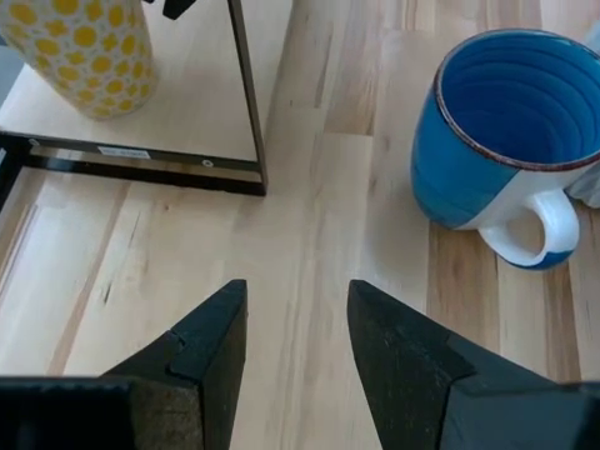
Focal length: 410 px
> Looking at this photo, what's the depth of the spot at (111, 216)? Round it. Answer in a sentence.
Its depth is about 29 centimeters.
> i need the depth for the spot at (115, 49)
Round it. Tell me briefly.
Around 21 centimeters.
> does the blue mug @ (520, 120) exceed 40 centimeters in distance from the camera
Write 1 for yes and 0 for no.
0
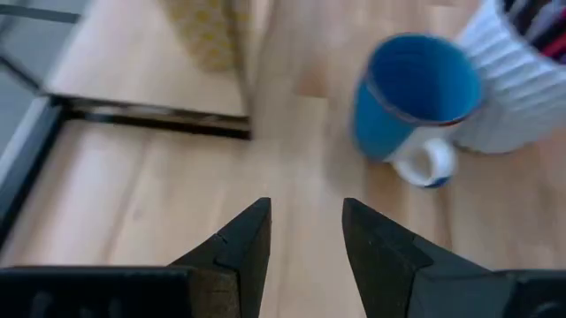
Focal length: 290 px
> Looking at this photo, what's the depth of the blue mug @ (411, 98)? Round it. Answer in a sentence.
Its depth is about 27 centimeters.
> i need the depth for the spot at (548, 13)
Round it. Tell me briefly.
Around 19 centimeters.
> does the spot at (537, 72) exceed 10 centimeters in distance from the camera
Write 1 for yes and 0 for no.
1
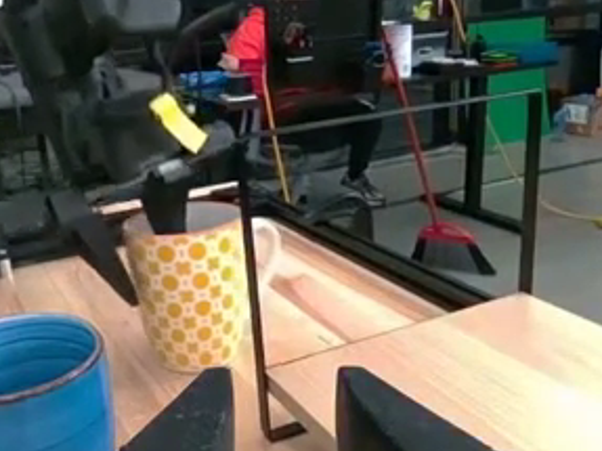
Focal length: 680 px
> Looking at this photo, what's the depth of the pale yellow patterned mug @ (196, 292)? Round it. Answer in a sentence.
Its depth is about 45 centimeters.
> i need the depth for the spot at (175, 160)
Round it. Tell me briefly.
Around 46 centimeters.
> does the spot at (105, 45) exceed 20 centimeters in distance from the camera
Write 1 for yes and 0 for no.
1
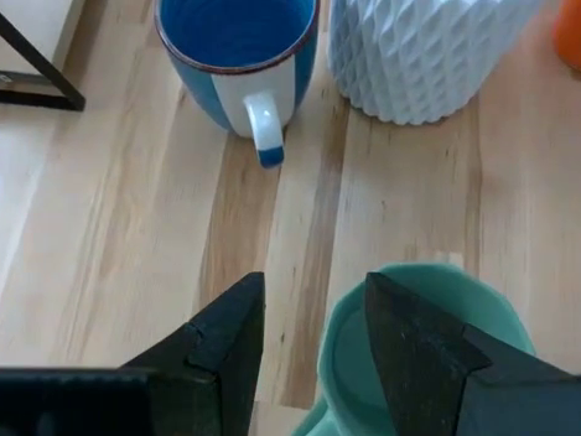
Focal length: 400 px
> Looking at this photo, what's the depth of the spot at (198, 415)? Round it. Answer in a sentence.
Its depth is about 5 centimeters.
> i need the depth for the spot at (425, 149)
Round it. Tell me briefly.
Around 29 centimeters.
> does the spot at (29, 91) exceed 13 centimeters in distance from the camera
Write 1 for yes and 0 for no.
1
